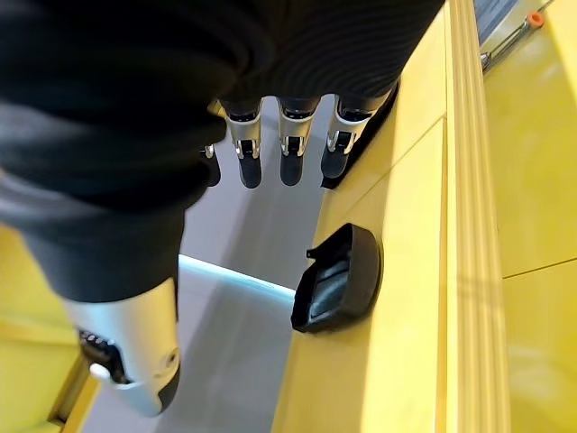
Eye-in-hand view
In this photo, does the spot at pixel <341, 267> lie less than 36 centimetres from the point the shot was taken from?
No
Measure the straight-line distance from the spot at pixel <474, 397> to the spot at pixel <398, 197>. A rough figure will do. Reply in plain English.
Looks like 26 centimetres.
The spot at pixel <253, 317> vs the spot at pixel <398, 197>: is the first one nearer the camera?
No
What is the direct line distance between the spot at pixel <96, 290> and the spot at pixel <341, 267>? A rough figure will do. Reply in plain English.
They're about 45 centimetres apart.
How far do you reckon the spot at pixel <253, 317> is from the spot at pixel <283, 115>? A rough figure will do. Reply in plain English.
Just about 75 centimetres.
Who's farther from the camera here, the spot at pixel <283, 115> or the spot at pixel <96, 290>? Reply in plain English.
The spot at pixel <283, 115> is the farther one.
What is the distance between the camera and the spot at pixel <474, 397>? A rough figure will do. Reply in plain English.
Roughly 22 centimetres from the viewpoint.
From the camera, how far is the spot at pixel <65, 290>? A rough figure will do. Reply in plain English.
6 centimetres, roughly.
